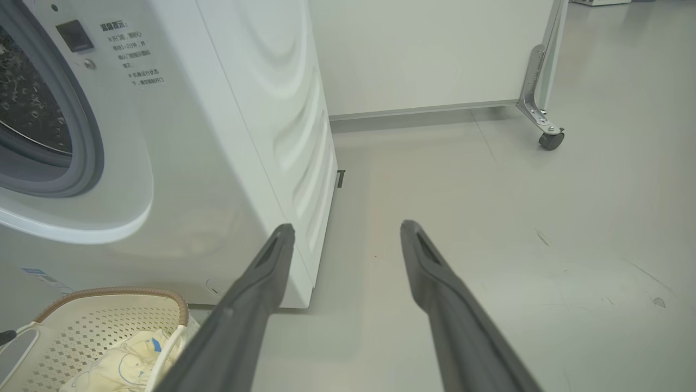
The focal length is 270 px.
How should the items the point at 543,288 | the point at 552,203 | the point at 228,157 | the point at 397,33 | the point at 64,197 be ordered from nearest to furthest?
1. the point at 228,157
2. the point at 64,197
3. the point at 543,288
4. the point at 552,203
5. the point at 397,33

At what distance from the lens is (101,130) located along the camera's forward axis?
0.268 meters

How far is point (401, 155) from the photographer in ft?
2.670

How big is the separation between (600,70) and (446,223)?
108.5 cm

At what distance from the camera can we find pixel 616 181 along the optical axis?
24.43 inches

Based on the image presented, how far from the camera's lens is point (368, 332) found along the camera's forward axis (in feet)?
1.489

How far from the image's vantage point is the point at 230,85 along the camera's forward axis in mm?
254

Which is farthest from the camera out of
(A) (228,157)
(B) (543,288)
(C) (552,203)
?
(C) (552,203)

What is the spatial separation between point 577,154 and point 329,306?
753 mm

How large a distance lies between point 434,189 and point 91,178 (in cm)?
64.7

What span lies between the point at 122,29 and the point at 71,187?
26.9 centimetres

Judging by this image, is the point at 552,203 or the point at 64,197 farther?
the point at 552,203

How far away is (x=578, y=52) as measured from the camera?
4.016ft

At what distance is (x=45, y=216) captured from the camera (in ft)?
1.275

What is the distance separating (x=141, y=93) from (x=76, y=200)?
0.264 meters

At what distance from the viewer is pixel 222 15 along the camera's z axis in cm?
24.1

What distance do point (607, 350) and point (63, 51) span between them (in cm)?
73.5

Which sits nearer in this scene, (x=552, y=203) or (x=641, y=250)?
(x=641, y=250)

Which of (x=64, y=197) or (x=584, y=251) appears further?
(x=584, y=251)

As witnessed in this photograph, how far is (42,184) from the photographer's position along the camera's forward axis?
0.340 m

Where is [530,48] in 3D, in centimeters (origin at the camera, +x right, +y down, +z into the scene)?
(50.6, -40.1, 73.0)

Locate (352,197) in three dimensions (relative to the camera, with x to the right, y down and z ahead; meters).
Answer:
(0.016, 0.009, 0.710)

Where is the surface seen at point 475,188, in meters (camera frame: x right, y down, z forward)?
(0.319, -0.013, 0.670)
